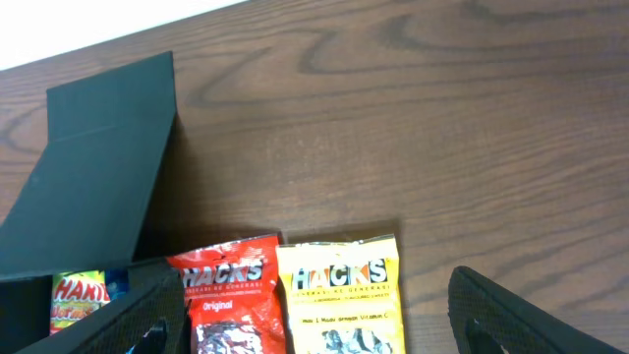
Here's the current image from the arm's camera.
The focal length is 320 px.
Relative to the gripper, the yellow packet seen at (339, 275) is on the right.
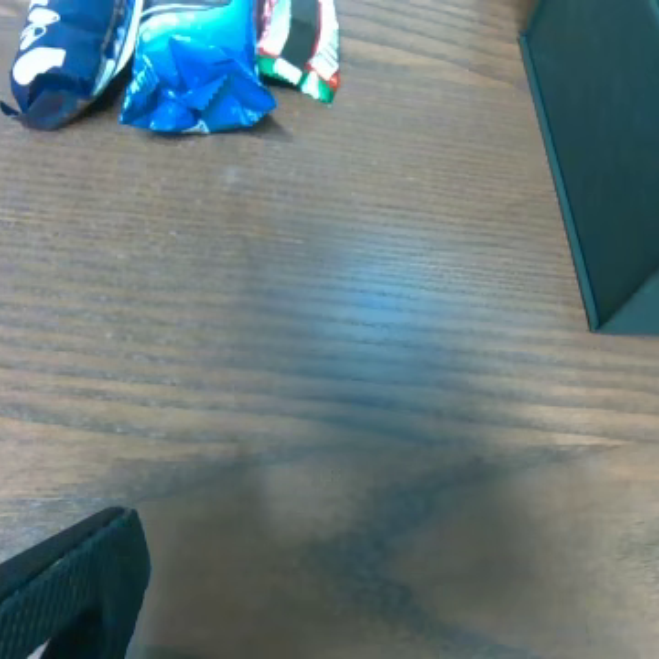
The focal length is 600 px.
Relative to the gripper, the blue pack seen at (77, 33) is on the left.
